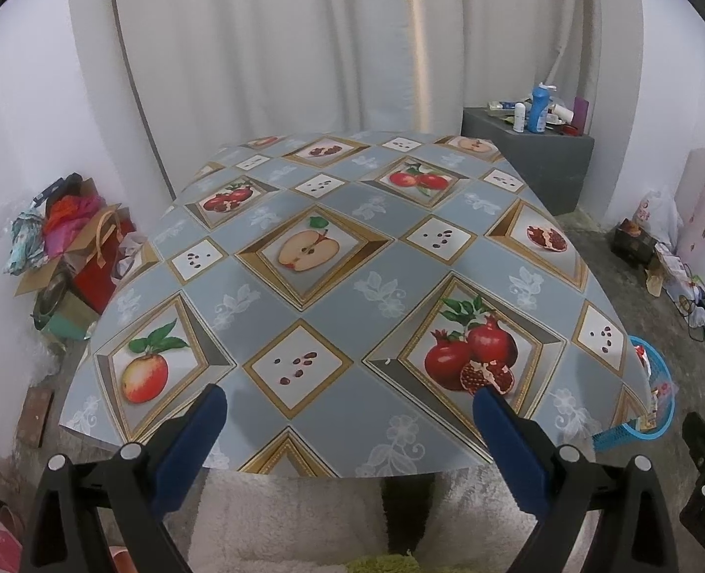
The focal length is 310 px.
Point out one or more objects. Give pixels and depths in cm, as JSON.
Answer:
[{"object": "table", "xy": [346, 279], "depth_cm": 29.7}]

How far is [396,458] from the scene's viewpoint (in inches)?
7.02

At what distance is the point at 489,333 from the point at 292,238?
239mm

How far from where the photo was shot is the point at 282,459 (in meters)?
0.183

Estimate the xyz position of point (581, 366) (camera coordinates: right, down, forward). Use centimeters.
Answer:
(20.0, 6.6, 20.3)

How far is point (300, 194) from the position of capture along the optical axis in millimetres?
429

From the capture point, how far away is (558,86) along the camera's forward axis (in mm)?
966

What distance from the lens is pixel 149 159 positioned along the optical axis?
1077mm

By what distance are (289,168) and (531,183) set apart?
3.043 ft

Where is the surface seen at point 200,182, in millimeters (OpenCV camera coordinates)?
(-294, -208, 519)

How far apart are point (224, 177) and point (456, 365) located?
20.22 inches

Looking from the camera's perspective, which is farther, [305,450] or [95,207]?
[95,207]

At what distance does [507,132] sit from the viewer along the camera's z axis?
82.6cm

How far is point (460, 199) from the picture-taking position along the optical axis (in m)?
0.386

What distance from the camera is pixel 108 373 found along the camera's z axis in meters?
0.231

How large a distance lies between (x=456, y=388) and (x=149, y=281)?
36.1 cm

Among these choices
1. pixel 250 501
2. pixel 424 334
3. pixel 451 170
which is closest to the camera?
pixel 250 501

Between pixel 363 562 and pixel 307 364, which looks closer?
pixel 363 562
